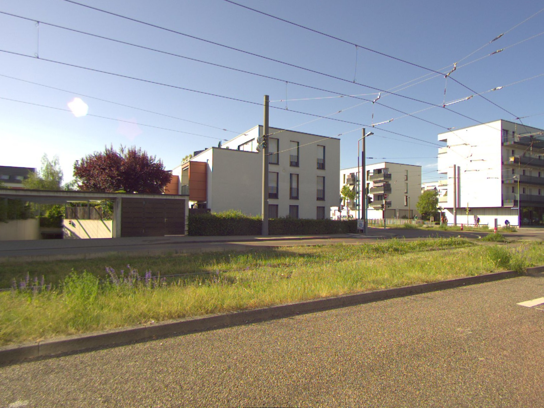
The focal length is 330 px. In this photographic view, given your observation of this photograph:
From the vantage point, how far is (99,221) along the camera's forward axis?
26033 mm

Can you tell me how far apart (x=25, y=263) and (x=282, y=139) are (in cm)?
2378

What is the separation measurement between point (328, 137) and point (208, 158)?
1289 cm

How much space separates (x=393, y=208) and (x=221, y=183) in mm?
58802

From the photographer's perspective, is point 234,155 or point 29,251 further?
point 234,155

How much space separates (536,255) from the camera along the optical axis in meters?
9.96

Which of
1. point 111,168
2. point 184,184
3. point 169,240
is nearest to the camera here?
point 169,240

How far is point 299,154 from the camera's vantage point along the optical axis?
104 ft

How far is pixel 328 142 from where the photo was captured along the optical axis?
110 feet

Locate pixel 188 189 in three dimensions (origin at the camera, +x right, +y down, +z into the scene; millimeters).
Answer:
(-6764, -1118, 27117)

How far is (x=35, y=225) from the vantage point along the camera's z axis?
34.3 metres

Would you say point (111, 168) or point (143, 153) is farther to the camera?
point (143, 153)

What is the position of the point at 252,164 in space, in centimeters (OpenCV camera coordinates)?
(-170, -325, 2883)

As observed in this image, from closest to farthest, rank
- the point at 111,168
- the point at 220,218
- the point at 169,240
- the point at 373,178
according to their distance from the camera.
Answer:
the point at 169,240
the point at 220,218
the point at 111,168
the point at 373,178

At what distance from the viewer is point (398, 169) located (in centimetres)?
7749

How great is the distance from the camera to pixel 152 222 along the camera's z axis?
21.1 meters

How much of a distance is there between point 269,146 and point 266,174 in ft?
8.29

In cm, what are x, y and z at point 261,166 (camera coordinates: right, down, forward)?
(-78, -264, 2464)

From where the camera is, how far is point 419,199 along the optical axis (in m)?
67.2

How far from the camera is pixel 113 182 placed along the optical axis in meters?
26.7

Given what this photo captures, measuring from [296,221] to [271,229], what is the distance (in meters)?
2.27

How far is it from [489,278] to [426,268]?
1240mm

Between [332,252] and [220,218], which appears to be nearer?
[332,252]
